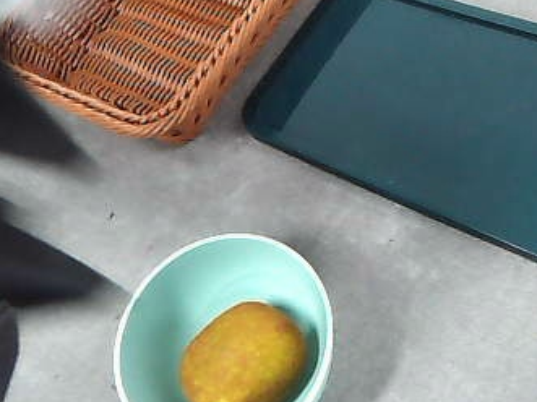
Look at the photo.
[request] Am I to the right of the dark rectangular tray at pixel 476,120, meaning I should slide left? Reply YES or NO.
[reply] NO
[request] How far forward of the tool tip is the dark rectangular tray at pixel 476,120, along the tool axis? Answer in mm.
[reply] That'd be 347 millimetres.
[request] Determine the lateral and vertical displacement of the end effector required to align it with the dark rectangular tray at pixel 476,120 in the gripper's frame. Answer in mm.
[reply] The gripper should go 124 millimetres right and 84 millimetres down.
